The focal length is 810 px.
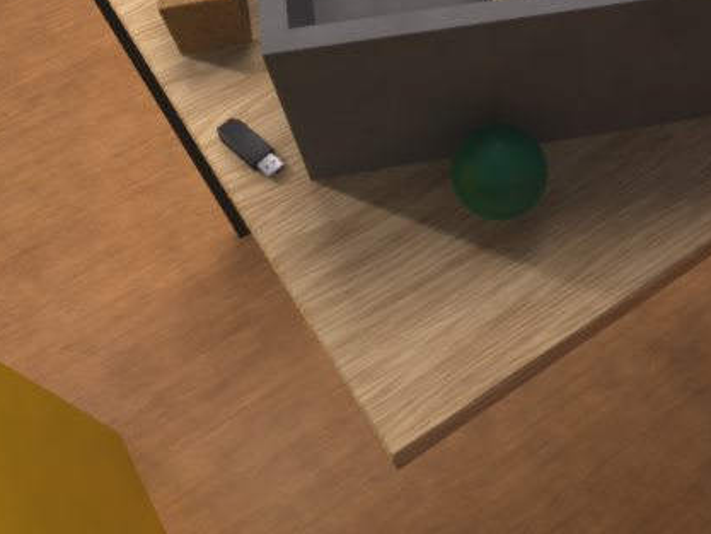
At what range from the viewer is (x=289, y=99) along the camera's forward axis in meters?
0.442

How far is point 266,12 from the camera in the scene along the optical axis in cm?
42.0

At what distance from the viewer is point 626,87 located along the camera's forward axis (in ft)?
1.500

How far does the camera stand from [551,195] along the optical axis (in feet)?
1.595

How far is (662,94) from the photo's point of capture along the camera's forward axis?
0.466 metres

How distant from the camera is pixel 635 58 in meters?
0.434

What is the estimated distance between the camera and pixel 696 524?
1228 mm
